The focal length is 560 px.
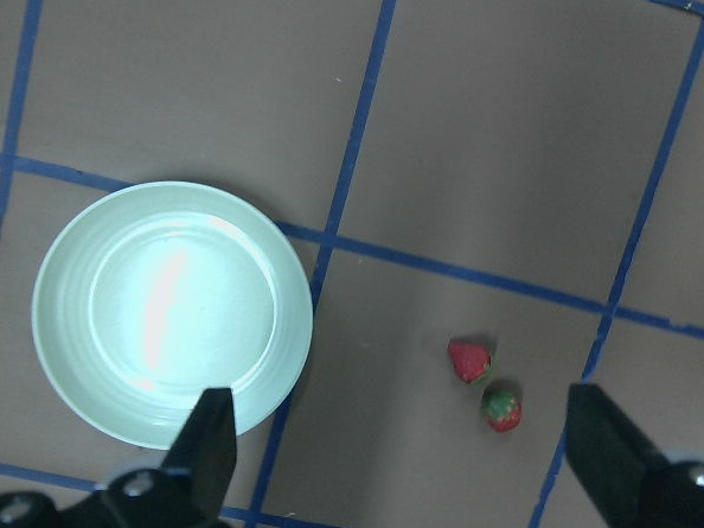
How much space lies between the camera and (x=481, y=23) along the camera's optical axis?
0.411m

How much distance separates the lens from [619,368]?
46.4 centimetres

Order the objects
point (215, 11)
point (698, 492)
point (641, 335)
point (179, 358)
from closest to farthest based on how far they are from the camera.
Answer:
point (698, 492) < point (215, 11) < point (179, 358) < point (641, 335)

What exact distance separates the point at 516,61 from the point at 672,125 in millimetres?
138

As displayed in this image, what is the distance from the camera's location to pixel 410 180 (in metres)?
0.426

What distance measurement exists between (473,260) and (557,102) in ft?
0.450

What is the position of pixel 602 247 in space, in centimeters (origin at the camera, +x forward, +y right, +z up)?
(44.6, 20.3, 1.3)

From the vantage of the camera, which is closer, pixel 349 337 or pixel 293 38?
pixel 293 38

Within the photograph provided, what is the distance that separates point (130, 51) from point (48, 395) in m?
0.267

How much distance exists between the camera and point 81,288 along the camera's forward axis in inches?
16.07

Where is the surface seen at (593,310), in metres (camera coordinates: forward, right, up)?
(0.454, 0.199, -0.038)

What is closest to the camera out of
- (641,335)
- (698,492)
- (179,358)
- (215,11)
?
(698,492)

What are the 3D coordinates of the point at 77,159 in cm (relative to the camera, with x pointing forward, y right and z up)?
(40.5, -19.9, 7.6)

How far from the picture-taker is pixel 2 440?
434mm

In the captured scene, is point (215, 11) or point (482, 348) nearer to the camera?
point (215, 11)

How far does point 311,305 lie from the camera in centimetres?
40.8

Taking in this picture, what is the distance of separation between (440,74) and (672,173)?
0.673ft

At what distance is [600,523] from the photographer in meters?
0.488

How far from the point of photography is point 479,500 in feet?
1.558

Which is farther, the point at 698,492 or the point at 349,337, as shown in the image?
the point at 349,337

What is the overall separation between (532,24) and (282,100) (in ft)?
0.643

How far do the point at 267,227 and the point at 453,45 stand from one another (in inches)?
7.61

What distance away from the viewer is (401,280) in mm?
438
